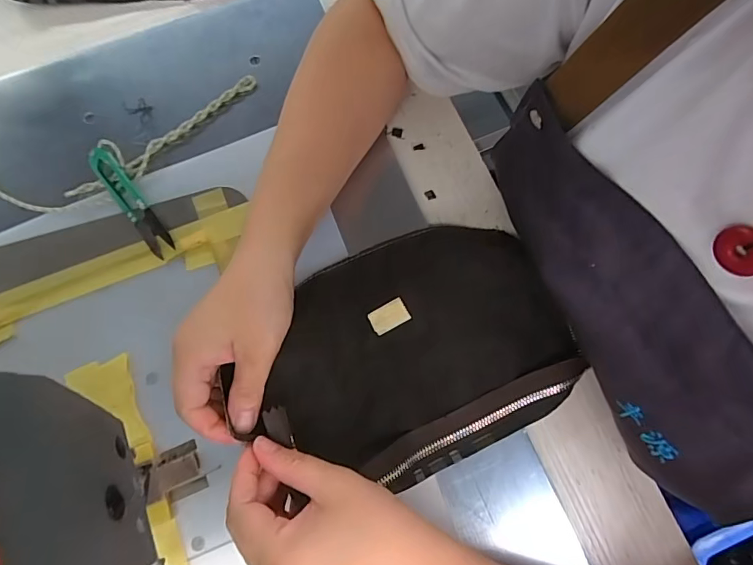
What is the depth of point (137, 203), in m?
0.35
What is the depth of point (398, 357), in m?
0.29
